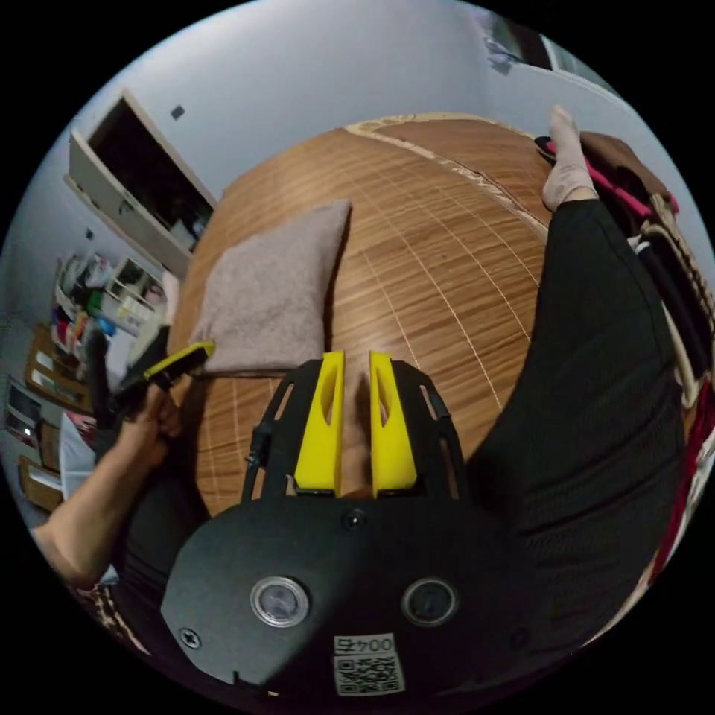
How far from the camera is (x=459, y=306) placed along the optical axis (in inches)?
11.50

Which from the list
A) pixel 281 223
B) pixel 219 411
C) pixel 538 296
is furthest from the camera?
pixel 281 223

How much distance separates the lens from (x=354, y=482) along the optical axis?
0.258m

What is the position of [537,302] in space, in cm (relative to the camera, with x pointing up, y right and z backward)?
(9.5, 28.3, -25.0)

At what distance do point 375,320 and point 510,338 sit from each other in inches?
8.26

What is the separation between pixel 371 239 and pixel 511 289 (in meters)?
0.292

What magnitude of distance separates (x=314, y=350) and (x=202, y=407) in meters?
0.315

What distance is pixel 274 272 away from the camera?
15.25 inches

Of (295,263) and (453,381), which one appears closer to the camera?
(453,381)

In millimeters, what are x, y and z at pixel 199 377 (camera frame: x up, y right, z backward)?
(-36, -386, -415)

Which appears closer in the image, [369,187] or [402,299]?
[402,299]

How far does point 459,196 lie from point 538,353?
0.427 meters

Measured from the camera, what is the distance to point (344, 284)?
0.375 meters

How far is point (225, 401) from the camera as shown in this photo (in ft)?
1.201

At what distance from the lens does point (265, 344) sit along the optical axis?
12.76 inches

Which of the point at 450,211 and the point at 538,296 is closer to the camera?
the point at 538,296

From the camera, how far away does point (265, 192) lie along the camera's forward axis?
74.7 centimetres

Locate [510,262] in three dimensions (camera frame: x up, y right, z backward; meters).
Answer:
(0.178, 0.270, -0.287)

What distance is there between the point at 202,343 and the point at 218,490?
30.4cm

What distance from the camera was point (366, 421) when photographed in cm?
28.2

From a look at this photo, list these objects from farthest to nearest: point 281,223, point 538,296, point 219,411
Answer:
point 281,223 > point 219,411 > point 538,296

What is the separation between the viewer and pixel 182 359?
1.045 ft

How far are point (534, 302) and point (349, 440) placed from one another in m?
0.357
